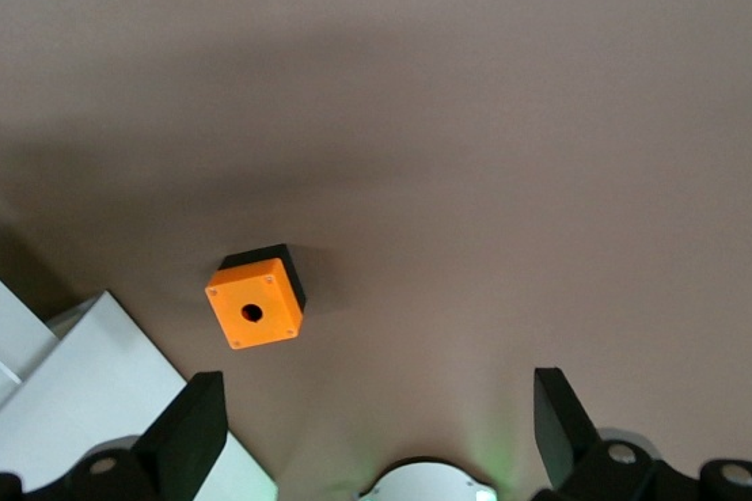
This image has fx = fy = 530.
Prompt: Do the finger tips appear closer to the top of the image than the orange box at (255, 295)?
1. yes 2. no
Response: 2

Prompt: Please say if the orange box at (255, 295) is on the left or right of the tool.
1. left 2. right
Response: 1

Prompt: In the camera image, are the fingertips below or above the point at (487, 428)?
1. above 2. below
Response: 1

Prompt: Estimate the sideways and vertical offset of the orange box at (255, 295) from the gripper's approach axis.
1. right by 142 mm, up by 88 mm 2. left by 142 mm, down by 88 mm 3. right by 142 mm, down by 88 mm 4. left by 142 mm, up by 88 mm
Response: 2

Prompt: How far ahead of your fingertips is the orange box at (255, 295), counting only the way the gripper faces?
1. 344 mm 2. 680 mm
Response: 1

